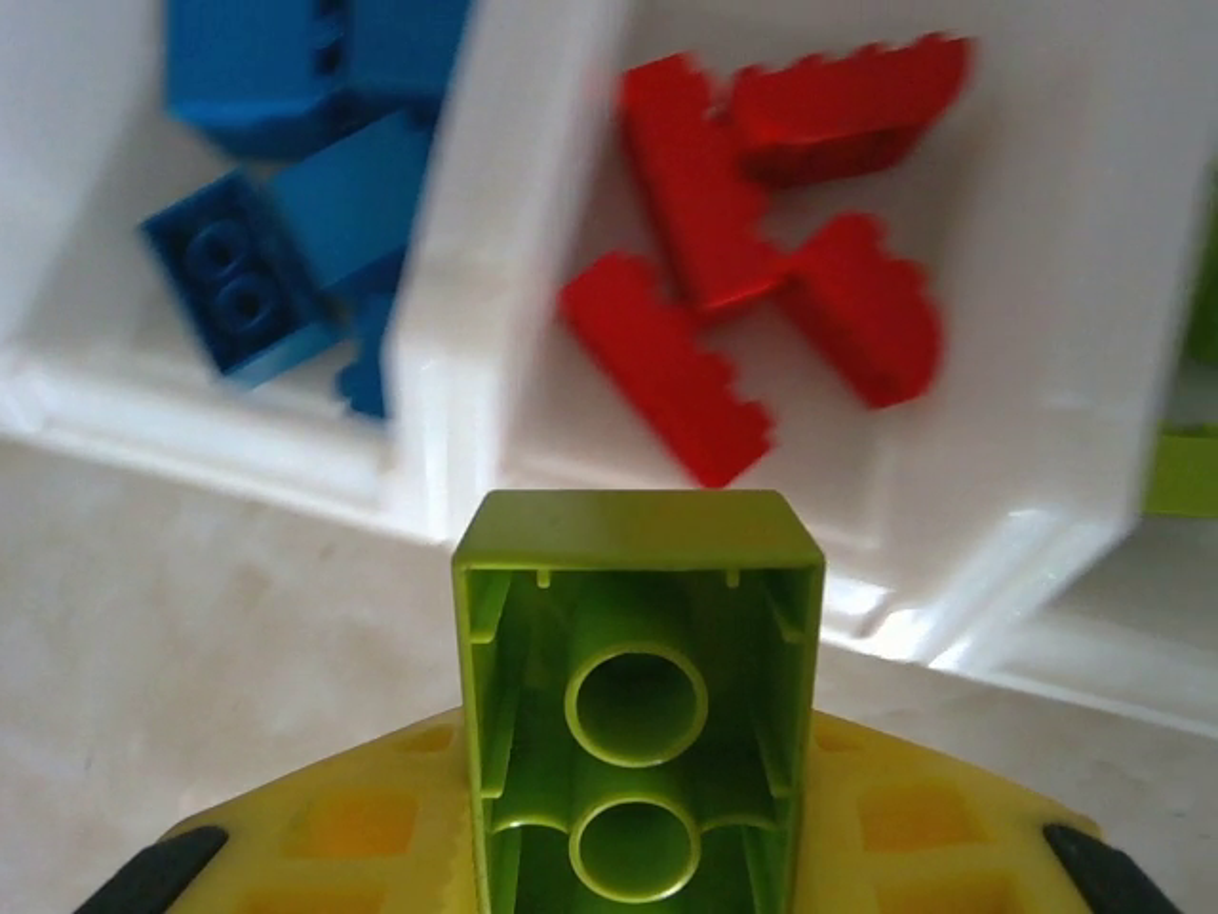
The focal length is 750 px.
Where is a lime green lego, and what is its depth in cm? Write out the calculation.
Pixel: (636, 627)
Opposite edges: (465, 702), (809, 702)
Size in pixels = 809 - 465 = 344 px
True size ≈ 3.2 cm
Distance = focal length · true size / size in pixels = 750 · 3.2 / 344 = 7.0 cm
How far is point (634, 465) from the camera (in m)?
0.216
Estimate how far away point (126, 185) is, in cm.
19.9
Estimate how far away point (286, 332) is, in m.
0.200
